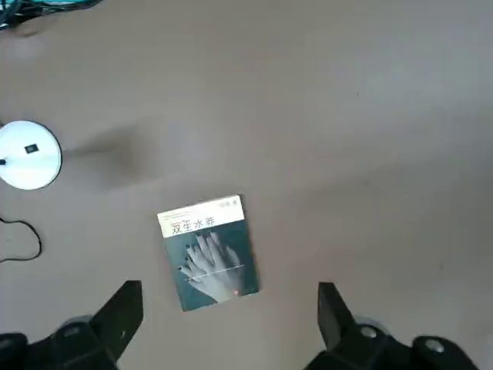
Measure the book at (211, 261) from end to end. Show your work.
True size ≈ 21.1 cm
Edge pixels: (198, 203), (221, 301)
Size in the image = √((221 − 198)² + (301 − 203)²) = 101 px
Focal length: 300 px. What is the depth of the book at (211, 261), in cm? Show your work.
Depth = focal length × true size ÷ size in the image = 300 × 21.1 ÷ 101 = 62.7 cm
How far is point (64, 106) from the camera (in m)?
0.591
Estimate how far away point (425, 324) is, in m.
0.635
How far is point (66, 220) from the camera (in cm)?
62.6
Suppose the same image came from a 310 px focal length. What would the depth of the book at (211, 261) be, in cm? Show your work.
Depth = focal length × true size ÷ size in the image = 310 × 21.1 ÷ 101 = 64.8 cm
